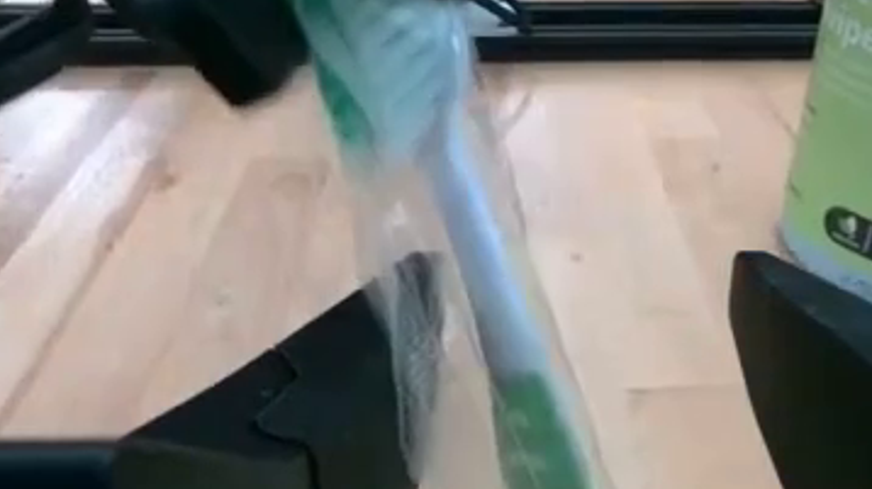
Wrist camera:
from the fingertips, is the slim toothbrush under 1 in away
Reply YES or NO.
NO
